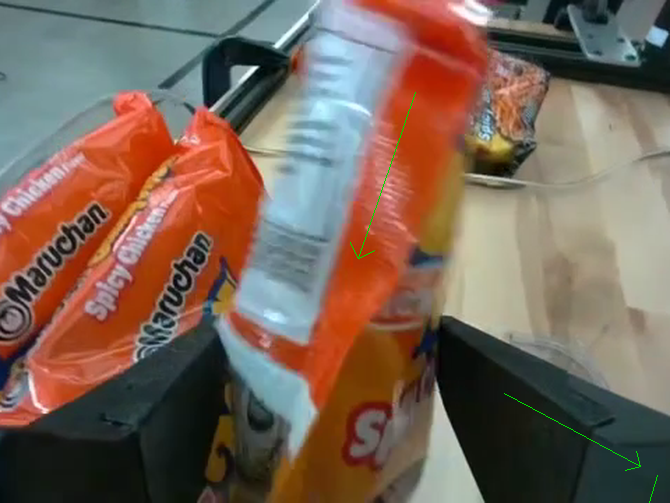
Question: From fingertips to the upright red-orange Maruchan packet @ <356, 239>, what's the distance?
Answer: 3.9 cm.

